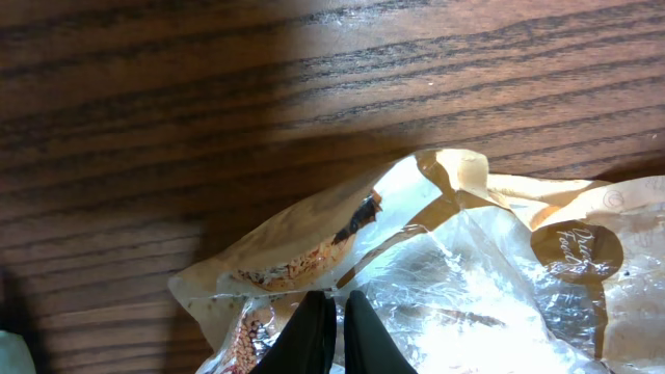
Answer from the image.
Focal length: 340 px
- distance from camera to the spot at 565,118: 102 mm
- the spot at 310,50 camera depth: 80 mm
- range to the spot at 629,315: 98 mm
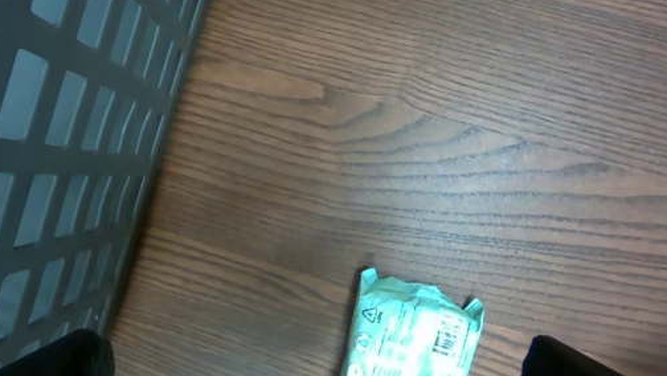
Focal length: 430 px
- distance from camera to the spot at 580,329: 279 mm
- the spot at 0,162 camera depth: 124 mm
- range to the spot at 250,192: 285 mm
